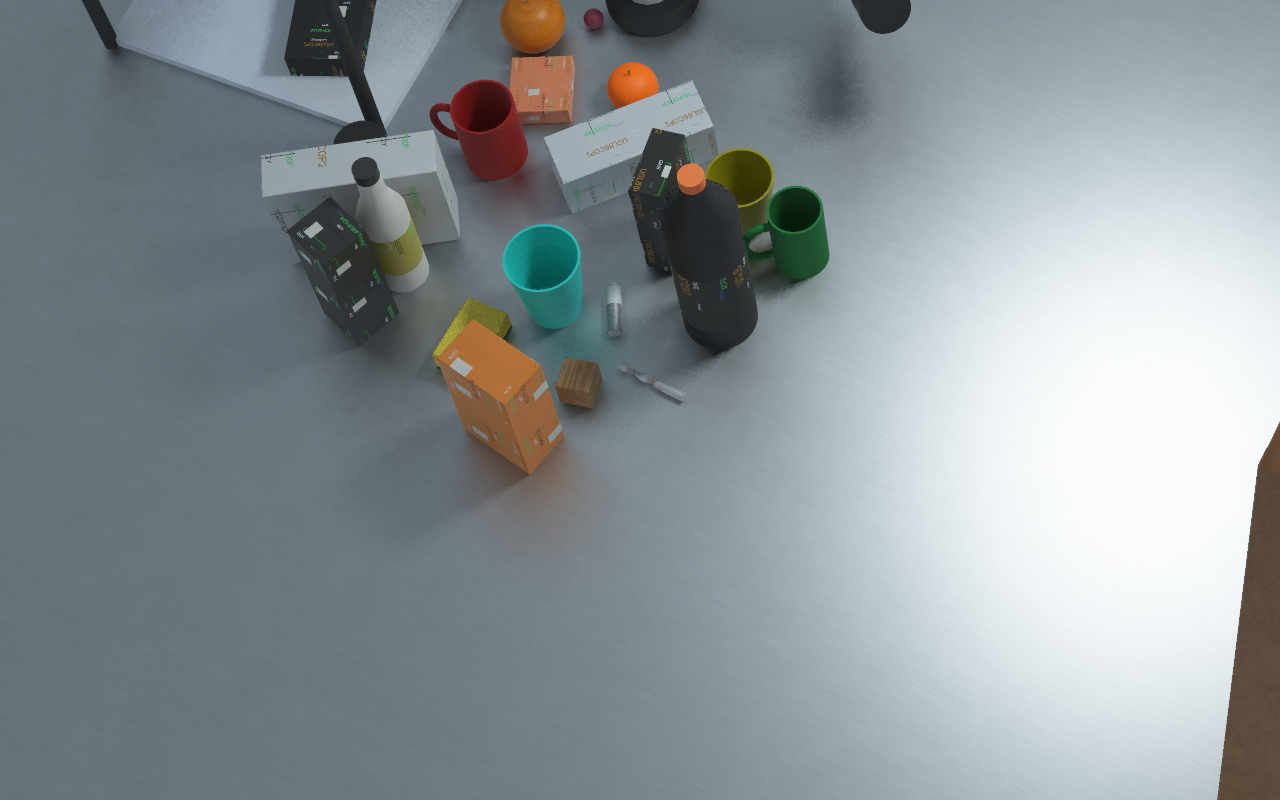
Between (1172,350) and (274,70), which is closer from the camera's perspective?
(1172,350)

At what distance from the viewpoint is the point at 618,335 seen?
11.317ft

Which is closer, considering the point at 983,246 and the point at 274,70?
the point at 983,246

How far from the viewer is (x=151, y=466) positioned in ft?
11.326

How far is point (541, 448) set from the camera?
3.367 m

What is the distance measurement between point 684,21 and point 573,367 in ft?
1.698

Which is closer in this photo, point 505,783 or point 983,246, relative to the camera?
point 505,783

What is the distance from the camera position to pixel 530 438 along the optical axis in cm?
332.9

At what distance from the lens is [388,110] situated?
3633mm

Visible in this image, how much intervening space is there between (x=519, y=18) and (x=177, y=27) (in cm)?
46.2

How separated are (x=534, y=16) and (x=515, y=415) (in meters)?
0.591

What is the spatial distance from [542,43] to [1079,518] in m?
0.906

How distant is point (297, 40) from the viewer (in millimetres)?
3652

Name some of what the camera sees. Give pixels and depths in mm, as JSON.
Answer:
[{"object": "mug", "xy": [485, 129], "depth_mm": 3610}, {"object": "box", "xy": [501, 396], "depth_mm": 3236}]

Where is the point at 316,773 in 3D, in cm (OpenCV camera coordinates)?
(-35.8, 41.3, 324.0)

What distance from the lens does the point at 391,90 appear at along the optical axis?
11.965 ft

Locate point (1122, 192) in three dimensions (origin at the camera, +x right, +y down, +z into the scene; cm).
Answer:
(56.9, -24.5, 345.5)

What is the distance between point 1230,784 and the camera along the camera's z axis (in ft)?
9.076
